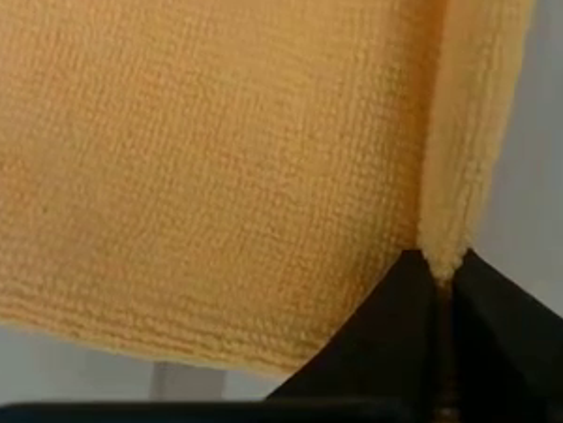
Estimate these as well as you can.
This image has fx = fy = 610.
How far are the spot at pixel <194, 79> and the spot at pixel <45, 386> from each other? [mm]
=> 71
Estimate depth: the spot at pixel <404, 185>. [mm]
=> 106
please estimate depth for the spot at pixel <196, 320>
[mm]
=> 111
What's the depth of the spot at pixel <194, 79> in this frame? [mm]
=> 110
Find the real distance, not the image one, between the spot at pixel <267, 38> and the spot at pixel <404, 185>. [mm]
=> 36
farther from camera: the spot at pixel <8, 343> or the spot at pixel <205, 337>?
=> spot at pixel <8, 343>
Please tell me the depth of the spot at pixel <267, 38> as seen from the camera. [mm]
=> 109
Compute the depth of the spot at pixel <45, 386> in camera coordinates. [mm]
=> 135
